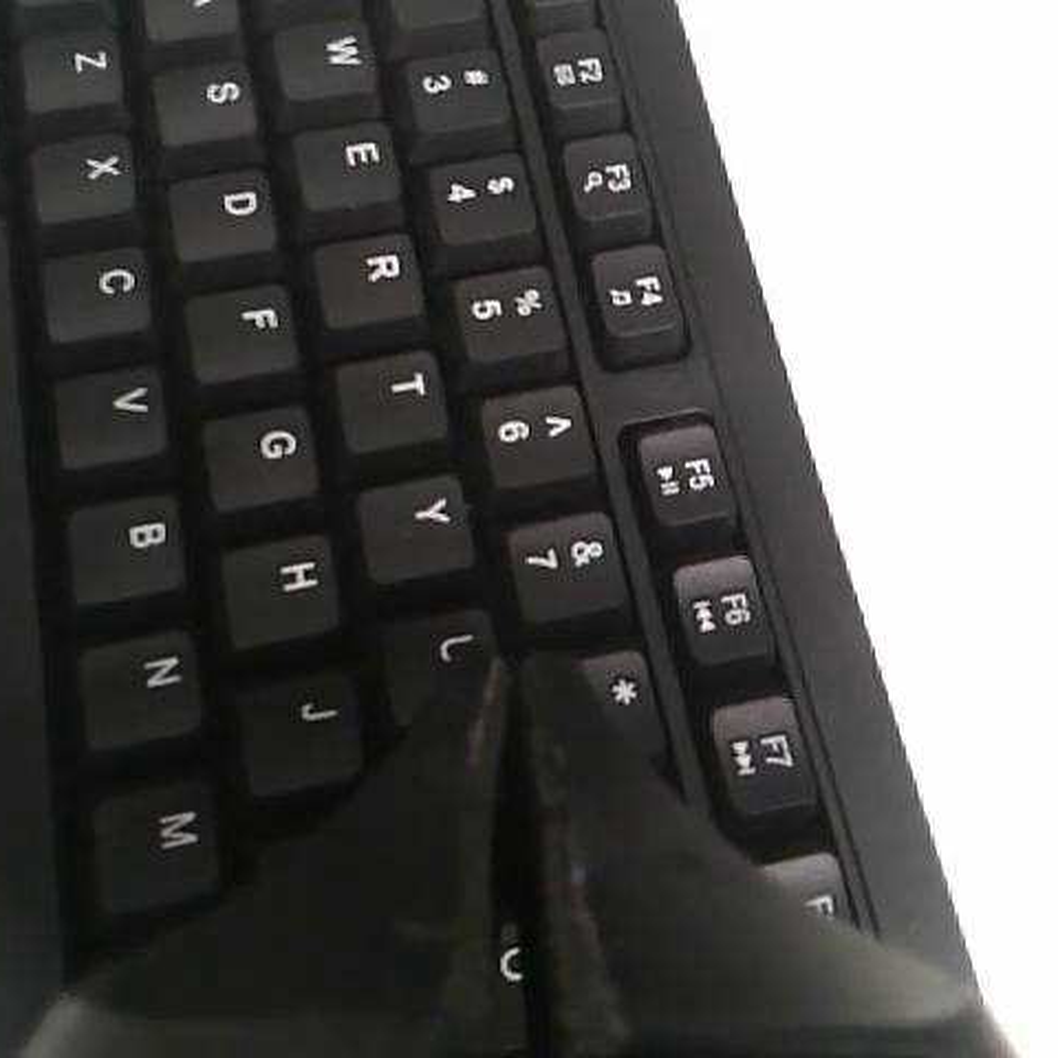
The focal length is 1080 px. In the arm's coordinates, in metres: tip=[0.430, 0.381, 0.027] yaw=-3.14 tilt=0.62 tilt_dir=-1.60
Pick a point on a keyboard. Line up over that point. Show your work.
Keyboard: at (307, 351)
Where the gripper would land: (503, 785)
Gap right in the picture: about -0.029 m
Gap up in the picture: about 0.061 m
Picture right, in the arm's axes = (cos(yaw), sin(yaw)) = (cos(-3.14), sin(-3.14)) = (-1.000, -0.002)
Picture up, in the arm's axes = (-sin(yaw), cos(yaw)) = (0.002, -1.000)
Move = gap right * picture right + gap up * picture up = -0.029 * (-1.000, -0.002) + 0.061 * (0.002, -1.000) = (0.029, -0.061) m
New position = tip + move = (0.430, 0.381) + (0.029, -0.061) = (0.459, 0.320) m
Distance to move = sqrt(0.029^2 + (-0.061)^2) = 0.068 m
Already lined up (within 0.02 m)? 0.068 >= 0.02, so no
